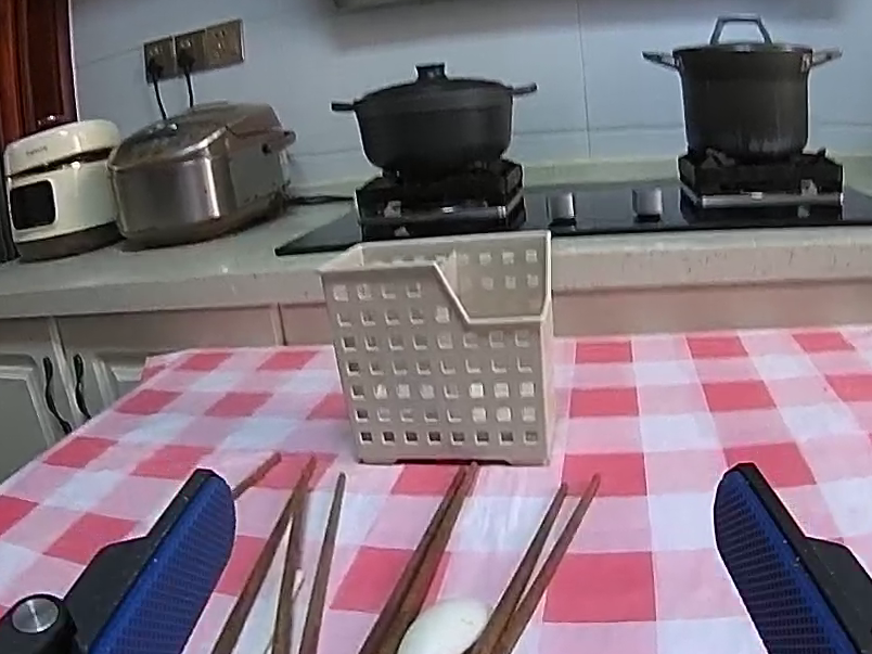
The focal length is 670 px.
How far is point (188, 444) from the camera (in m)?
0.532
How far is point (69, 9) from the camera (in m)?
1.306
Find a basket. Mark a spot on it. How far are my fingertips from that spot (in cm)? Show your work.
Where the fingertips would meet: pixel (480, 485), depth ≈ 12.9 cm
Basket: pixel (444, 329), depth ≈ 43.6 cm
Ahead = object depth - fingertip depth = 43.6 - 12.9 = 30.7 cm
Right of the fingertips ≈ -2.1 cm
Down from the fingertips ≈ -1.8 cm
Distance = √(ahead² + right² + down²) = √(30.7² + (-2.1)² + (-1.8)²) = 30.8 cm
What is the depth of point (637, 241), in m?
0.692
